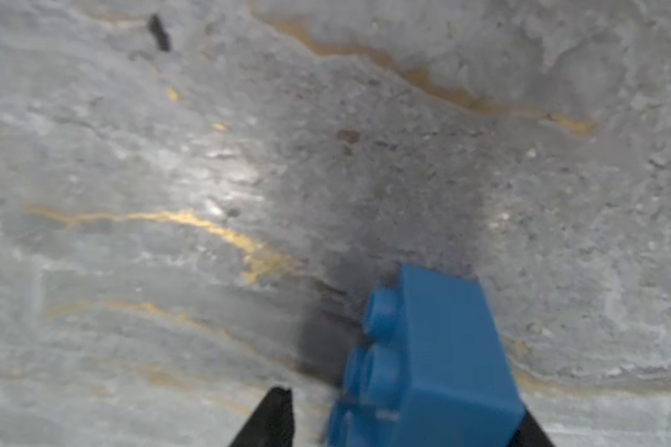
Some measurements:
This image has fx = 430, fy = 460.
lateral delta fingertips to the long blue lego brick seen at 423,389
[cm] 0.4 cm to the right
Q: Based on the wrist camera image, which vertical direction must the end effector shift to point directly at the long blue lego brick seen at 423,389? Up
